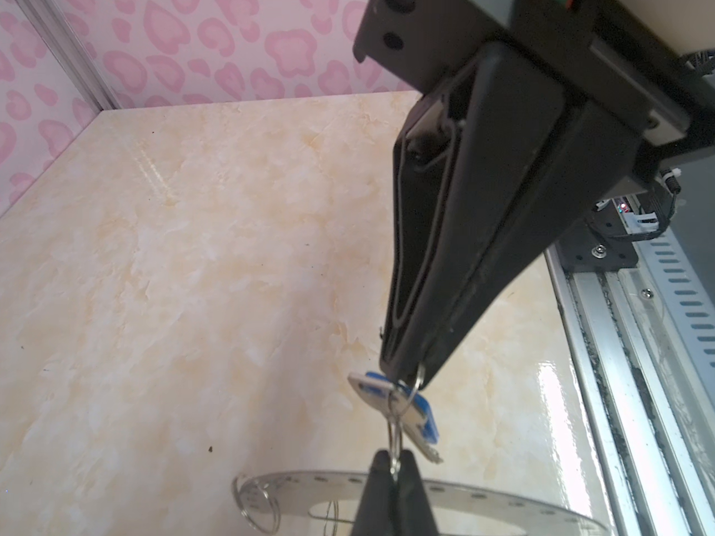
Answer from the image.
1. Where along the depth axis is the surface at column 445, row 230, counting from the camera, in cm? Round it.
about 9 cm
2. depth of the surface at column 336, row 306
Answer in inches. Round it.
about 15 in
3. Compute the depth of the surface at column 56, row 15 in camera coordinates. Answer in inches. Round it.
about 25 in
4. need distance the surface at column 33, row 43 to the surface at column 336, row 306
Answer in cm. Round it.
about 67 cm
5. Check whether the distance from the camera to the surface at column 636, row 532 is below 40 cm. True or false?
true
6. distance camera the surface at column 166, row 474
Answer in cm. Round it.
about 31 cm
